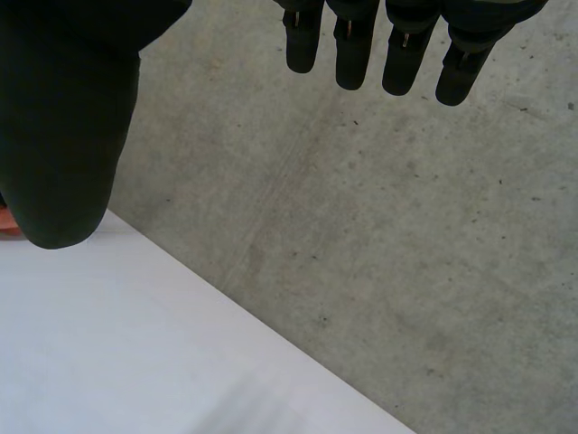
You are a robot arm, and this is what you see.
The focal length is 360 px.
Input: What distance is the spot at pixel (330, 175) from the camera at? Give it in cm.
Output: 67.7 centimetres
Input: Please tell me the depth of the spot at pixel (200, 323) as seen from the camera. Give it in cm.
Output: 58.8 centimetres
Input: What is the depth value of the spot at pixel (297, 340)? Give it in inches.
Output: 27.2 inches
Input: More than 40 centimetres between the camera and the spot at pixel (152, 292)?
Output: Yes
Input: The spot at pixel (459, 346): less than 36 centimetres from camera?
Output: No
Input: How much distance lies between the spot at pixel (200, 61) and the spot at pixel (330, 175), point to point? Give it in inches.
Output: 15.1 inches
